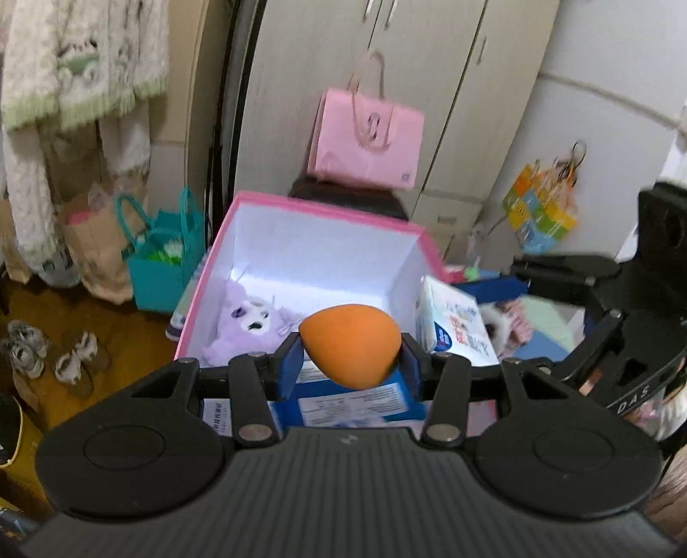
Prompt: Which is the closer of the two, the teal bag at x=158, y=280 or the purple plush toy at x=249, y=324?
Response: It's the purple plush toy.

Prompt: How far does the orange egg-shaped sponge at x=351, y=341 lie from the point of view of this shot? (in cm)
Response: Approximately 12.8 centimeters.

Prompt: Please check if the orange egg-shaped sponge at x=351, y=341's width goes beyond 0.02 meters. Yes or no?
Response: Yes.

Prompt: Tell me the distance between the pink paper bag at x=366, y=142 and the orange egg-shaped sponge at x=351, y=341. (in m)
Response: That's roughly 0.835 meters.

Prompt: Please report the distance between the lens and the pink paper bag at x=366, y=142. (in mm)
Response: That's 869 millimeters.

